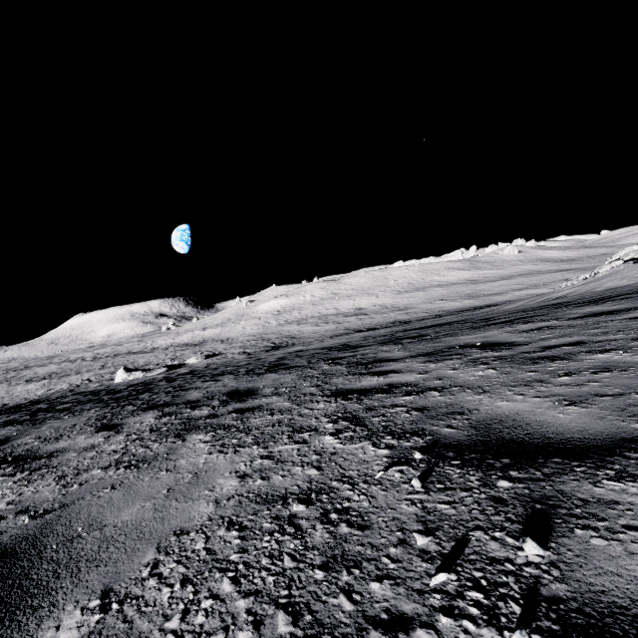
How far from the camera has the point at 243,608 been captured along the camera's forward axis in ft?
3.43

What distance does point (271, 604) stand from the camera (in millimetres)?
1038

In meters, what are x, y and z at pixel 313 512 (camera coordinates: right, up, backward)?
(-0.03, -0.91, -1.50)

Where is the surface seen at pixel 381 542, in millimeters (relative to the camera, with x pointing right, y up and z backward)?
(238, -854, -1217)

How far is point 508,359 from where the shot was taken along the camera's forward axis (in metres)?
3.88

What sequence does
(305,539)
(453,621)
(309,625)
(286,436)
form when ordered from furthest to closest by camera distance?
(286,436)
(305,539)
(309,625)
(453,621)

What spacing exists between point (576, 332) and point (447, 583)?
5.04m

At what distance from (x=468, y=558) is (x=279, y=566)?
0.67 meters

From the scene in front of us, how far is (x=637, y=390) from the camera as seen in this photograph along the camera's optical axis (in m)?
2.16

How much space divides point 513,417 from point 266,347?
31640mm

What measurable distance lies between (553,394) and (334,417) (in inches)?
69.0

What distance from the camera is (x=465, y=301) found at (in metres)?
41.6

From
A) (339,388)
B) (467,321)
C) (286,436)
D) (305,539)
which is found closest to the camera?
(305,539)

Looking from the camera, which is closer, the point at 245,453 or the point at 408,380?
the point at 245,453

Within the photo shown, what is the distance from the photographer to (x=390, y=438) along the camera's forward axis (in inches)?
86.8

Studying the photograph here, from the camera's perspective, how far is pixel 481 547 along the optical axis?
1095mm

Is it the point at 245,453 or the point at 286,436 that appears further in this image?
the point at 286,436

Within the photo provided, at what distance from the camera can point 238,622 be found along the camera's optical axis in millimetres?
997

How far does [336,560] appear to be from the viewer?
1.17 m

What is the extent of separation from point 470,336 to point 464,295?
145 feet

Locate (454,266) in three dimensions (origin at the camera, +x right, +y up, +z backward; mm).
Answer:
(33160, 12848, -78312)

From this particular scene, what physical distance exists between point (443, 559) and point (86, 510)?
217cm
